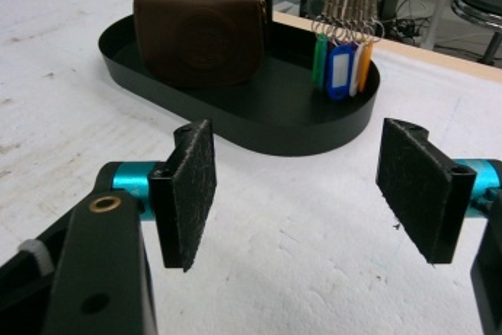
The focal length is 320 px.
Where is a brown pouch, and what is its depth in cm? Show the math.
Pixel: (198, 24)
Edges: (137, 35), (262, 39)
Apparent size = sqrt((262 - 137)**2 + (39 - 35)**2) = 125 px
True size ~ 10.6 cm
Distance = focal length * true size / apparent size = 320 * 10.6 / 125 = 27.1 cm
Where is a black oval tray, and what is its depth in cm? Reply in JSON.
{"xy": [277, 117], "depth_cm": 27.5}
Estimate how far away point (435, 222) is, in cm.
8.0
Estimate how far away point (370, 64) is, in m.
0.277
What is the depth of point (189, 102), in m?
0.254
